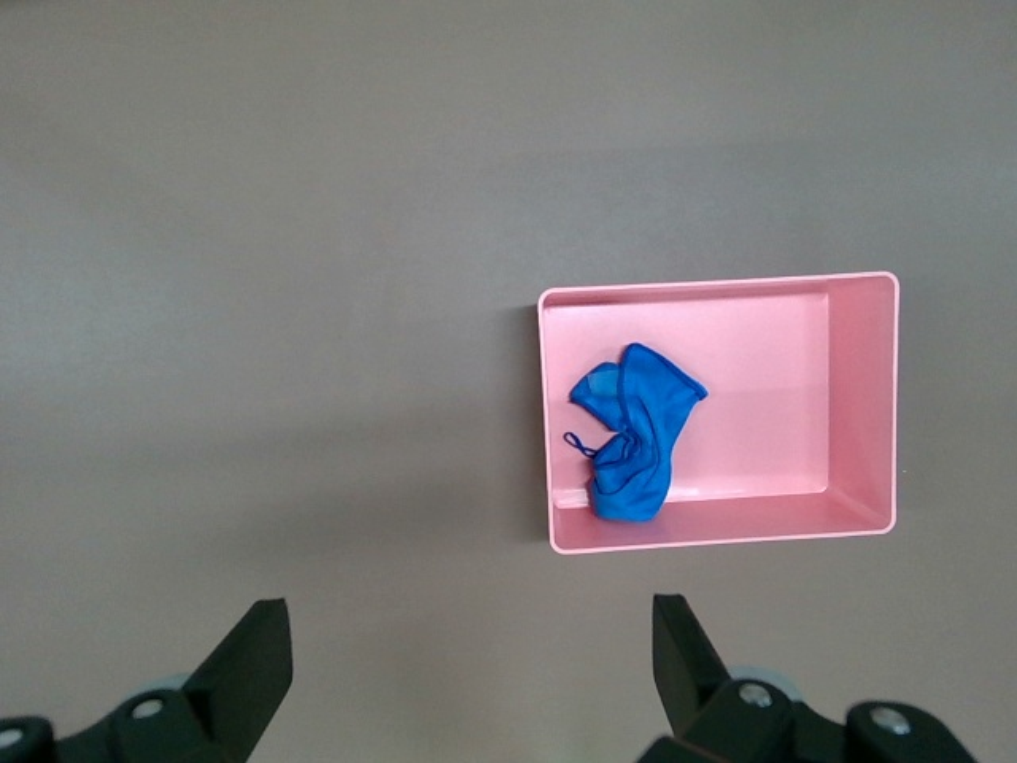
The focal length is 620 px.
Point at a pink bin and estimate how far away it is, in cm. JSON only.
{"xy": [785, 457], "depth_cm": 65.4}
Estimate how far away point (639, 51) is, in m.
0.606
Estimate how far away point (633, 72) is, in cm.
60.8
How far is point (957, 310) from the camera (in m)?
0.638
